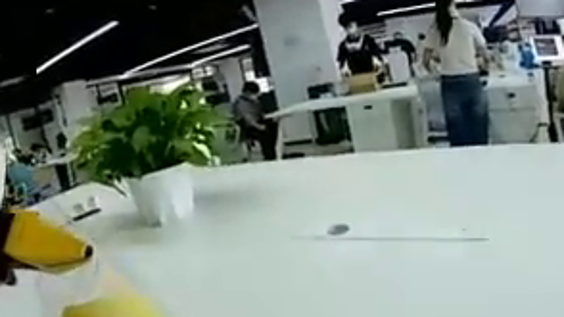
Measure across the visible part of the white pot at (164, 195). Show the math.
Actual size ≈ 14.1 cm
Edge pixels: (134, 205), (191, 189)
Size in the image = sqrt((191 - 134)^2 + (205 - 189)^2) = 59 px
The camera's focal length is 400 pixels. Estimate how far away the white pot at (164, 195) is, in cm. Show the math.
Distance from the camera = focal length * actual size / size in the image = 400 * 14.1 / 59 = 95.6 cm
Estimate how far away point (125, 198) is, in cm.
136.3
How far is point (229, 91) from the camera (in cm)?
597.3
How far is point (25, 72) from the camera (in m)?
5.405
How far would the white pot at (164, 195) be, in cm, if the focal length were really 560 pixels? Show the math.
Distance from the camera = focal length * actual size / size in the image = 560 * 14.1 / 59 = 133.8 cm
